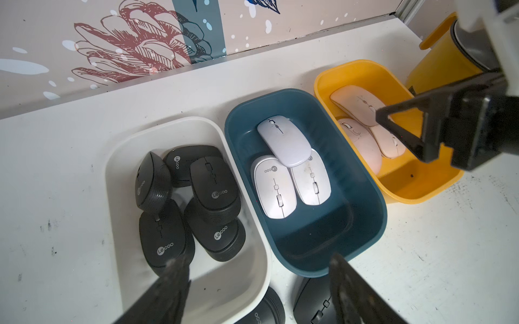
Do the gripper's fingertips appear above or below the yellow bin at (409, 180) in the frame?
below
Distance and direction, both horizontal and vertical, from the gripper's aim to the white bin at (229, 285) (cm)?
left by 3.8, down by 16.5
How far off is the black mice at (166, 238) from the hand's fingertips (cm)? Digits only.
19.2
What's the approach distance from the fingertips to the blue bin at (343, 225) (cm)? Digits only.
14.8
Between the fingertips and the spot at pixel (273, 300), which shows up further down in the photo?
the spot at pixel (273, 300)
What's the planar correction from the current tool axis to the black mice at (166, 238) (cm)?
left by 11.9, down by 10.6
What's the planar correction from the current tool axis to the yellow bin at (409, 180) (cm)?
right by 27.4, down by 9.3
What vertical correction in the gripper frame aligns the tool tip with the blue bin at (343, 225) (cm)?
down by 12.9
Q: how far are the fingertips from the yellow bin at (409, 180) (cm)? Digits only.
35.9
